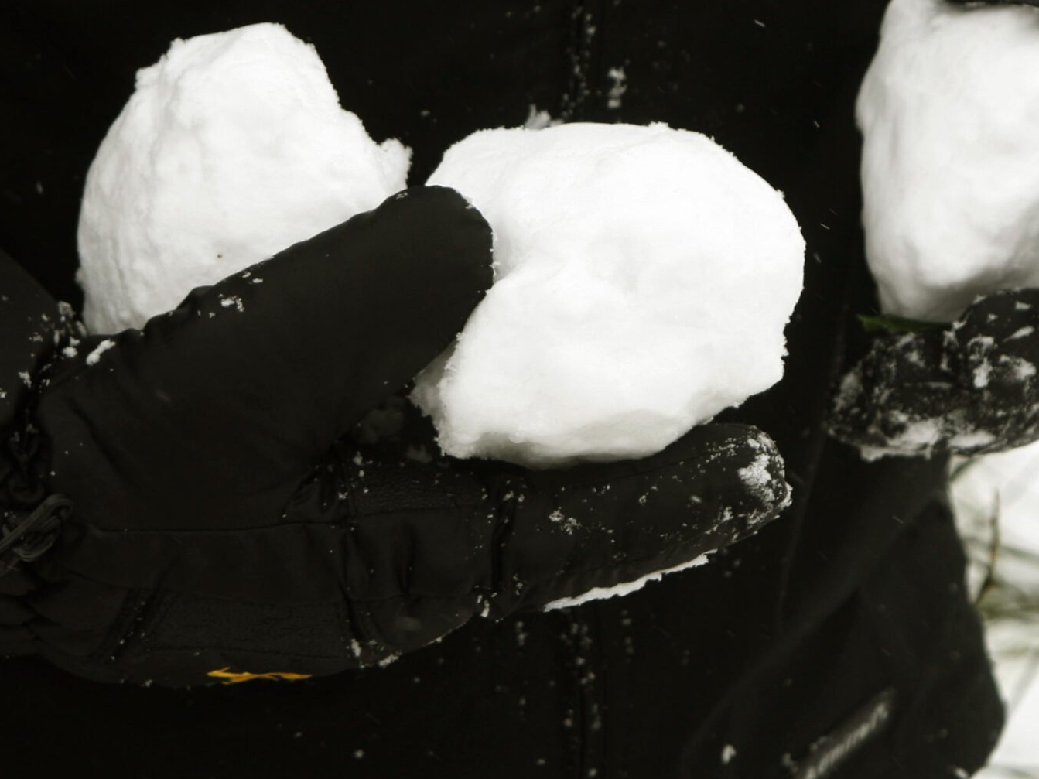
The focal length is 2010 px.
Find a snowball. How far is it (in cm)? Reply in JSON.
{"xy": [610, 291], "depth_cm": 53.8}
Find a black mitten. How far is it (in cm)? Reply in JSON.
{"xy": [165, 466], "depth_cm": 50.0}
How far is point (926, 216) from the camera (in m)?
0.601
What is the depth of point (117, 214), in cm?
54.8
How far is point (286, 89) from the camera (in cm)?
53.9
